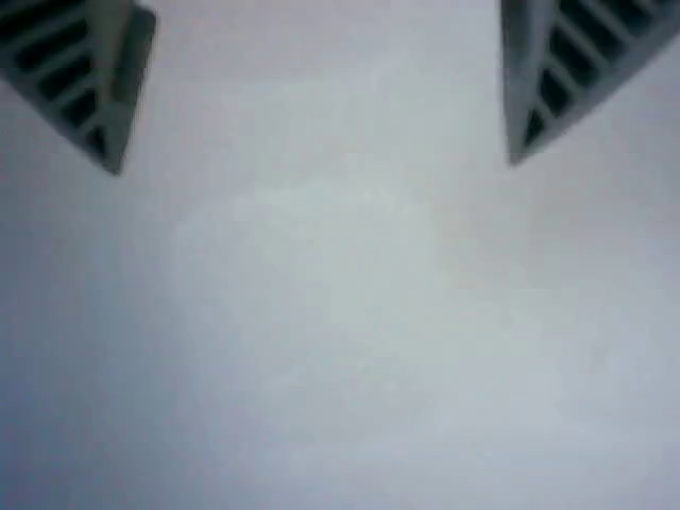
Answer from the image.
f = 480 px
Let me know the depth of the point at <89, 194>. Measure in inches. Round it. approximately 8 inches
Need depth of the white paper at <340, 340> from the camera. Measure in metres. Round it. approximately 0.19 metres
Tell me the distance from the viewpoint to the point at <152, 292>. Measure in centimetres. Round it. approximately 19 centimetres
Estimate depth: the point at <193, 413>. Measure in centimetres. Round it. approximately 18 centimetres
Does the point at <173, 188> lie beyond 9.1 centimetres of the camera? yes
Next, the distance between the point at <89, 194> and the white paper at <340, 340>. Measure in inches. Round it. approximately 5 inches
